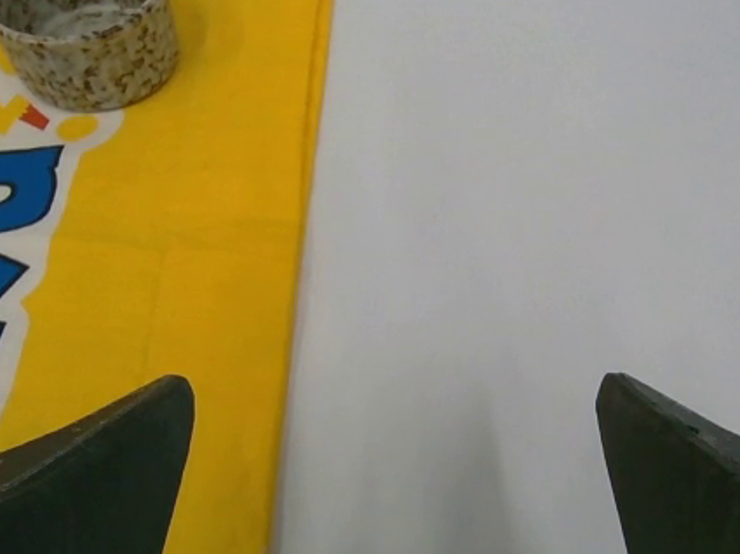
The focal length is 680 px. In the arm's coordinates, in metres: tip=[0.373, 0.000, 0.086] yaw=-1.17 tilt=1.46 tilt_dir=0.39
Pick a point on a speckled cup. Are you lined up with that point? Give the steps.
Speckled cup: pixel (75, 13)
Spot straight below the gripper: (385, 492)
Gap right in the picture ≈ -0.138 m
Gap up in the picture ≈ 0.199 m
Picture right, in the arm's axes = (cos(yaw), sin(yaw)) = (cos(-1.17), sin(-1.17)) = (0.390, -0.921)
Picture up, in the arm's axes = (-sin(yaw), cos(yaw)) = (0.921, 0.390)
Move = gap right × picture right + gap up × picture up = -0.138 × (0.390, -0.921) + 0.199 × (0.921, 0.390) = (0.129, 0.205) m
New position = tip + move = (0.373, 0.000) + (0.129, 0.205) = (0.502, 0.205) m
Length of the move = √(0.129² + 0.205²) = 0.242 m
Lined up (within 0.02 m)? 0.242 ≥ 0.02, so no
